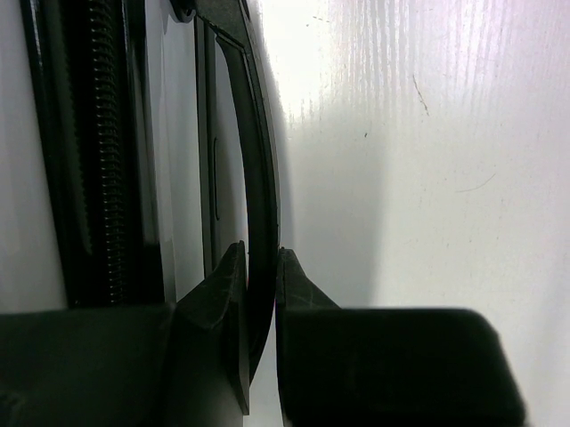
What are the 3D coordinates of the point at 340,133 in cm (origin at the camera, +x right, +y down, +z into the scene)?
(2.8, -4.3, 18.6)

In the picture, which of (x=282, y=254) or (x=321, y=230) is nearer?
(x=282, y=254)

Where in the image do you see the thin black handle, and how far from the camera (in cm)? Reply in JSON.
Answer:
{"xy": [258, 178], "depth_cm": 13.9}

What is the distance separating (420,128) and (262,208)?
0.102 metres

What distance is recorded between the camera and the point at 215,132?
18.5 centimetres

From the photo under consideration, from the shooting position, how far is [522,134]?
0.597 ft

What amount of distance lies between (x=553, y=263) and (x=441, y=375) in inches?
8.59

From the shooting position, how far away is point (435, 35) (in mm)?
172

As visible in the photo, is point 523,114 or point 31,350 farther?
point 523,114

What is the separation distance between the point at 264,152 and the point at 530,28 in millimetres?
148

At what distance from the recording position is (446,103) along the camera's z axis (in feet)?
0.590

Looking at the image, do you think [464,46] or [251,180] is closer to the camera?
[251,180]

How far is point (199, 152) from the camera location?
0.184 m

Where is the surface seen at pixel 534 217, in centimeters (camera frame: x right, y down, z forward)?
(13.7, 0.2, 19.2)

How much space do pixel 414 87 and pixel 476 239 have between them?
0.302 feet

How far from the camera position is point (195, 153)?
0.598ft

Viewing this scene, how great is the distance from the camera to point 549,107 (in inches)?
7.00

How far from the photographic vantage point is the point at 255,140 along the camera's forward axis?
137 millimetres
